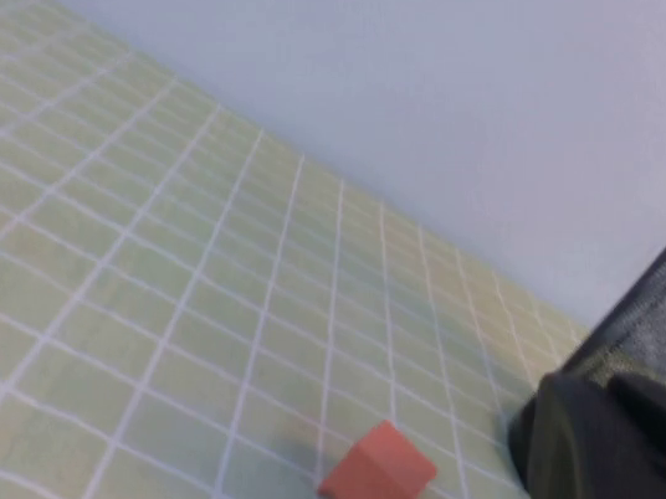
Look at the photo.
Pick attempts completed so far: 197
> Estimate how far the orange block at (377, 479) lies from pixel (437, 157) in the physical scene. Report lengths in cm. Return JSON.
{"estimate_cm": 50.0}
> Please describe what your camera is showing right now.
A tilted view shows a greenish surface with a grid of pale lines, a reddish block near the bottom, dark gripper parts at the lower right and a plain greyish background above.
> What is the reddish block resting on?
The tiled surface
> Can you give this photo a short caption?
A reddish block sits on a greenish tiled surface near a dark gripper.
> From where this photo was taken, how far away is pixel (437, 157) (cm)? Return JSON.
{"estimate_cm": 79.2}
> distance camera pixel (650, 53)
Report lengths in cm. Return JSON.
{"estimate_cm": 73.5}
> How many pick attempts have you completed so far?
197 pick attempts
> Out of the orange block at (377, 479) and pixel (662, 365), which is closer in? Return JSON.
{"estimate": "orange block at (377, 479)"}
